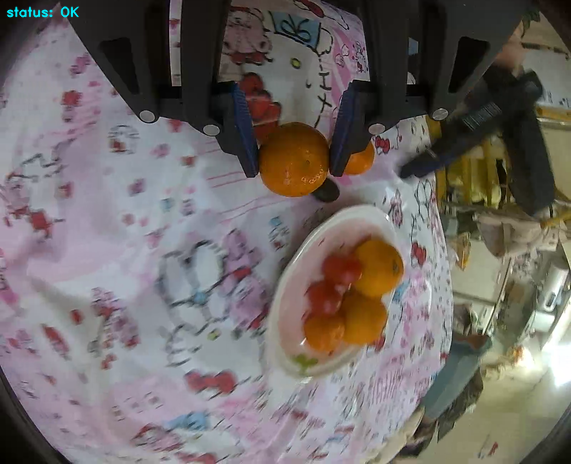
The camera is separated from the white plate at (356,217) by 20.0 cm.
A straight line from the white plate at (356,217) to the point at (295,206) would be 6.2 cm long.
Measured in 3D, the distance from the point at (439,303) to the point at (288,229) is 44.1 cm.
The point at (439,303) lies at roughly 40.0 cm from the camera.
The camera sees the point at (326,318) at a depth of 19.7 cm.
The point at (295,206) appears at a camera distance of 17.7 cm.
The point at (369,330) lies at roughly 20.6 cm from the camera.
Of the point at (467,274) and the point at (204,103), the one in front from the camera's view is the point at (204,103).
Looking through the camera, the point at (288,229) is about 17.3 cm away.
